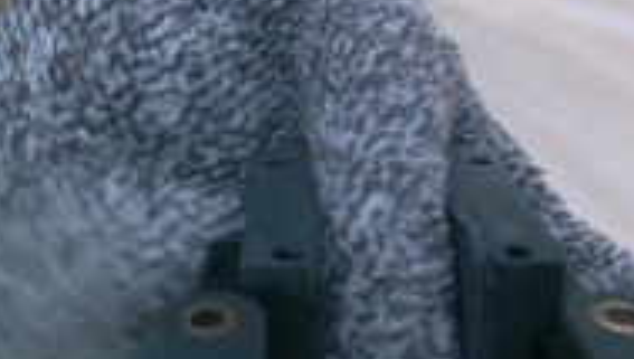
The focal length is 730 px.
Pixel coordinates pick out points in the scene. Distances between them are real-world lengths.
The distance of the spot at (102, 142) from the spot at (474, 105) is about 64 mm.
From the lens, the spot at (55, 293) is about 86 mm away.
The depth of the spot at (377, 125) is 89 mm.
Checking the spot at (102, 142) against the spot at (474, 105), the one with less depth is the spot at (102, 142).
